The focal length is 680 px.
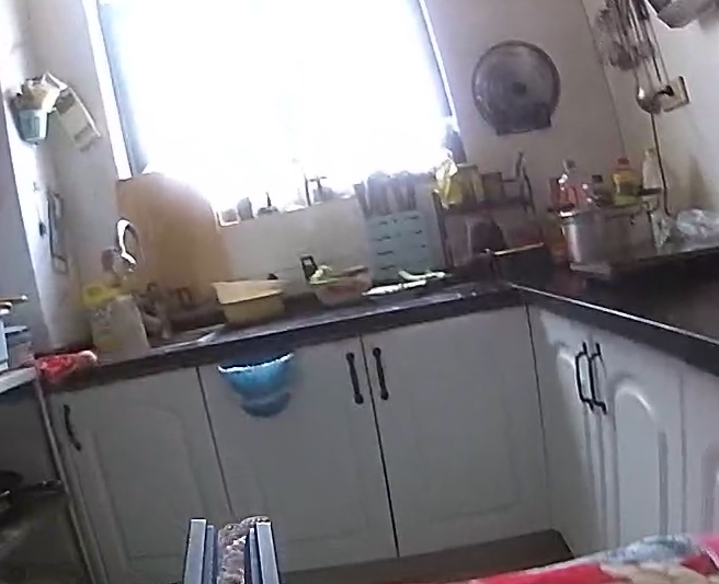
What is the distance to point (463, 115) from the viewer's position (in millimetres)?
2123

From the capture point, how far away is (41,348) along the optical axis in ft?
6.132

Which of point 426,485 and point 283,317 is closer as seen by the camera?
point 426,485

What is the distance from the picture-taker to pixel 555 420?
1.520 metres

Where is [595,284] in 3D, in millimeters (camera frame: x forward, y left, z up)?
(1246, -457, 24)

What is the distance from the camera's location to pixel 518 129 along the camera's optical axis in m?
2.102

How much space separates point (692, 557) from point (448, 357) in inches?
43.41

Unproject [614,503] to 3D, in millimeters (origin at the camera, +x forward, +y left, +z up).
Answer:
(1133, -481, -366)

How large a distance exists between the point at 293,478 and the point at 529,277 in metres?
0.794

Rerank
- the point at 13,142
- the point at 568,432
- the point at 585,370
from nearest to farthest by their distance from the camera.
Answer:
the point at 585,370 < the point at 568,432 < the point at 13,142

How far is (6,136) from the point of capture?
73.49 inches

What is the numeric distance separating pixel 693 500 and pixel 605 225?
81.9 cm

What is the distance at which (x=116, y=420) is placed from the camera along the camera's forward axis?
1636 mm

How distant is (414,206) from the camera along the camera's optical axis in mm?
2137

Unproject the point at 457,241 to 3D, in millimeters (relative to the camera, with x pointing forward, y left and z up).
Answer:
(2067, -305, 158)

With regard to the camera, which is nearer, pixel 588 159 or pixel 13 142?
pixel 13 142

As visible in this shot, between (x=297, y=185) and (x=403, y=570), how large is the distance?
1.257 metres

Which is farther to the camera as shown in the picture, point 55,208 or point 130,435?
point 55,208

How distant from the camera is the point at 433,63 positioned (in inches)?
86.91

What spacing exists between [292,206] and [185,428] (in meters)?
0.863

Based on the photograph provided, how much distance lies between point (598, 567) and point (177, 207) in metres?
1.915

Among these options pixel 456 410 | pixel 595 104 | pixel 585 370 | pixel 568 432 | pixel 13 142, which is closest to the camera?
pixel 585 370

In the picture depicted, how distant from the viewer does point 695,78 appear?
1523mm
